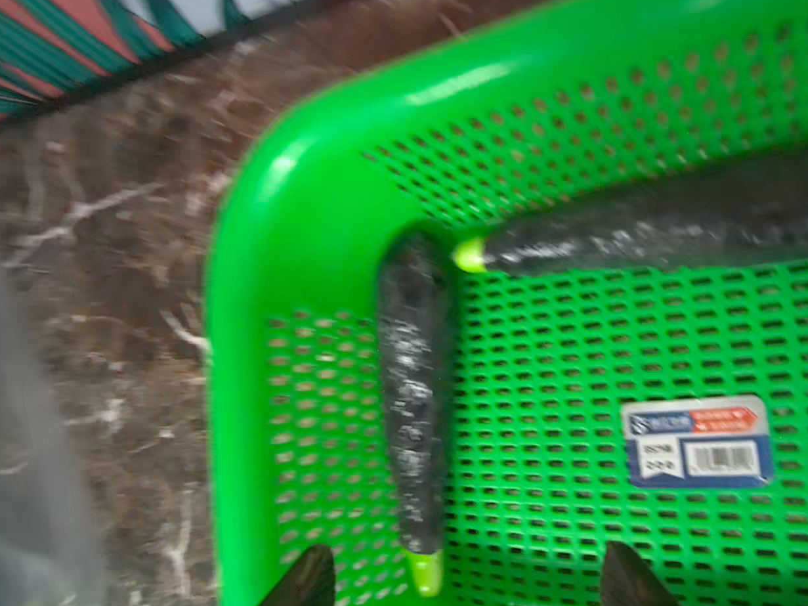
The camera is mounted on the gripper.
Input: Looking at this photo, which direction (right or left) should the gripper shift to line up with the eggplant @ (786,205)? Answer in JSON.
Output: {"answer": "right"}
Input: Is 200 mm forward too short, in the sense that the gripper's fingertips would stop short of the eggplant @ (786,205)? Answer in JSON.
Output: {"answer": false}
